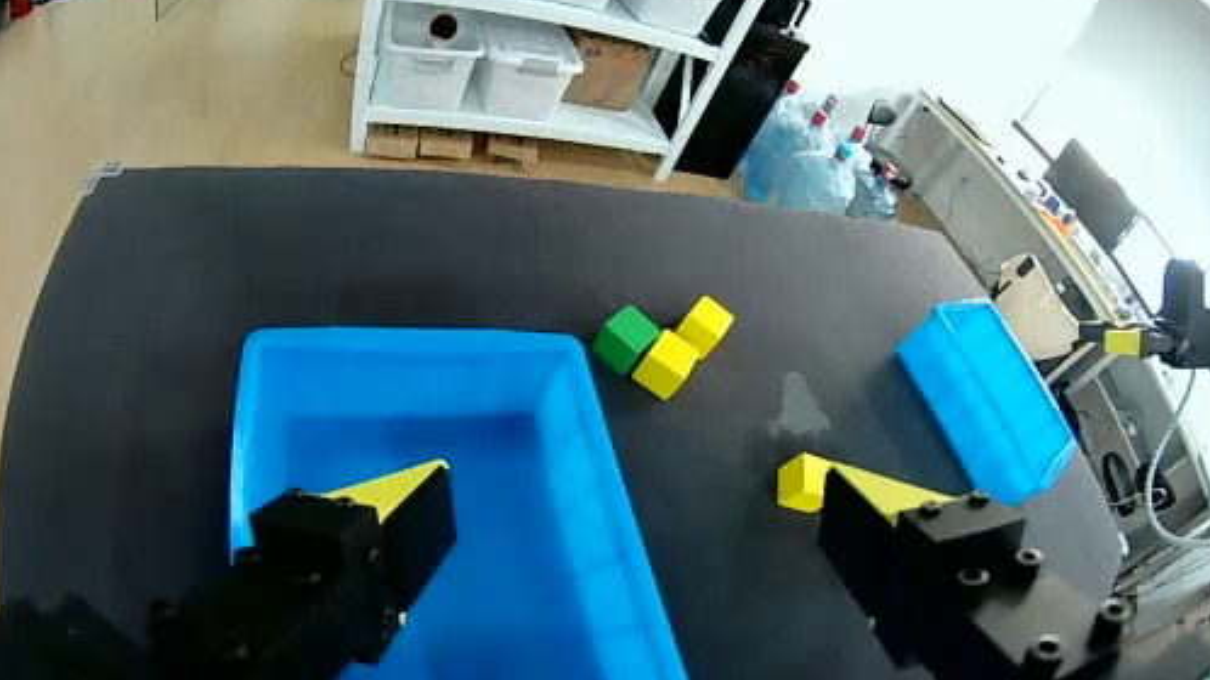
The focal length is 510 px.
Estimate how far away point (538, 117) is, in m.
1.571
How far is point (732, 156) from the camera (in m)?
2.033
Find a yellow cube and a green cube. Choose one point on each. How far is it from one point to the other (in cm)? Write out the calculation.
Yellow cube: at (669, 360), depth ≈ 33.5 cm
Green cube: at (625, 336), depth ≈ 33.6 cm
Difference in the image plane ≈ 3.3 cm
Depth difference = 33.6 − 33.5 = 0.1 cm
Straight-line distance = √(difference in the image plane² + depth difference²) = √(3.3² + 0.1²) = 3.3 cm
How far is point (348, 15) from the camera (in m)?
1.894
